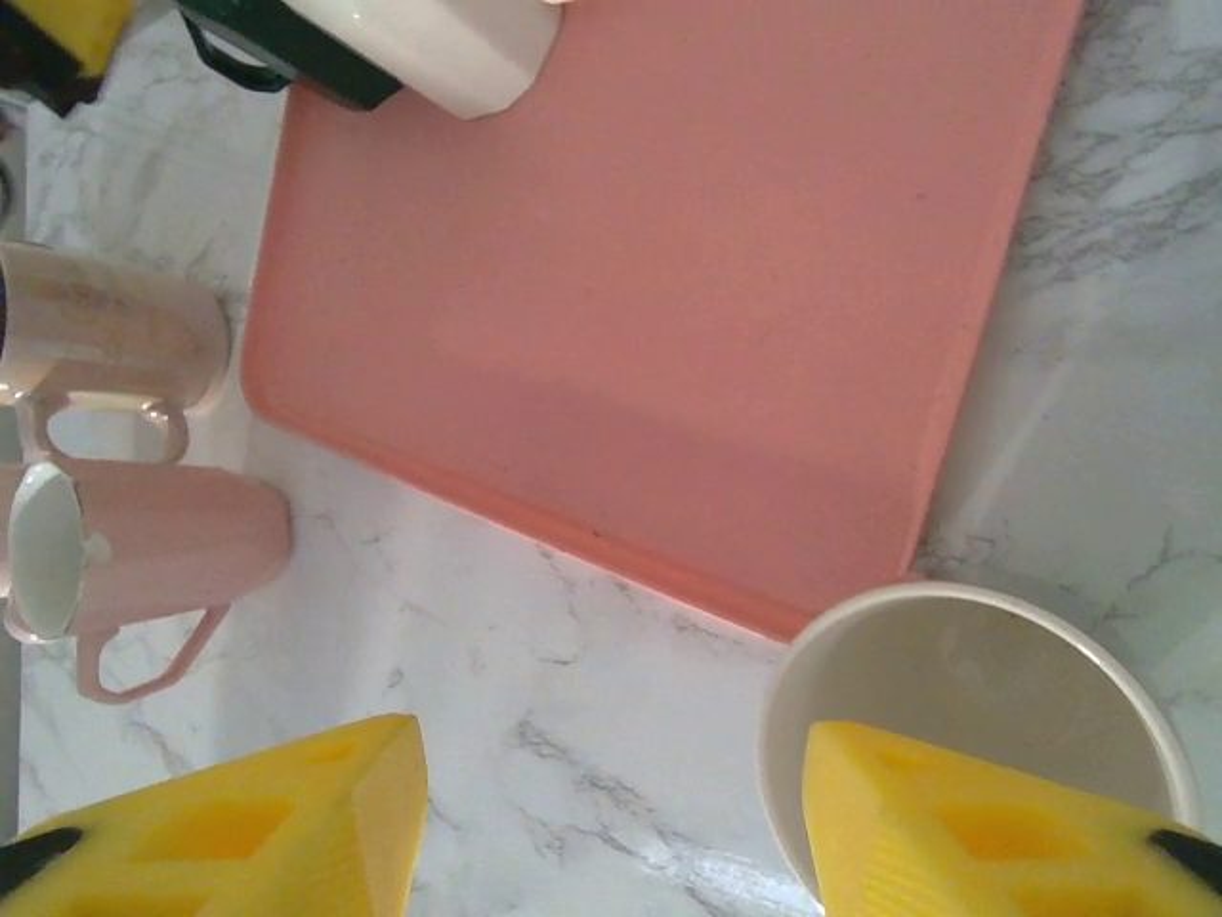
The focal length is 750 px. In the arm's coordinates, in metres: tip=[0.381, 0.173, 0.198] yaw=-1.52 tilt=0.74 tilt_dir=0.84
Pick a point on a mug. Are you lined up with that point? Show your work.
Mug: at (117, 543)
Going straight down, the gripper lands at: (826, 651)
Error right in the image: about -0.322 m
Error up in the image: about 0.015 m
Image right, in the arm's axes = (cos(yaw), sin(yaw)) = (cos(-1.52), sin(-1.52)) = (0.051, -0.999)
Image up, in the arm's axes = (-sin(yaw), cos(yaw)) = (0.999, 0.051)
Move = error right * image right + error up * image up = -0.322 * (0.051, -0.999) + 0.015 * (0.999, 0.051) = (-0.001, 0.322) m
New position = tip + move = (0.381, 0.173) + (-0.001, 0.322) = (0.380, 0.495) m
Length of the move = sqrt((-0.001)^2 + 0.322^2) = 0.322 m
Lined up (within 0.02 m)? 0.322 >= 0.02, so no
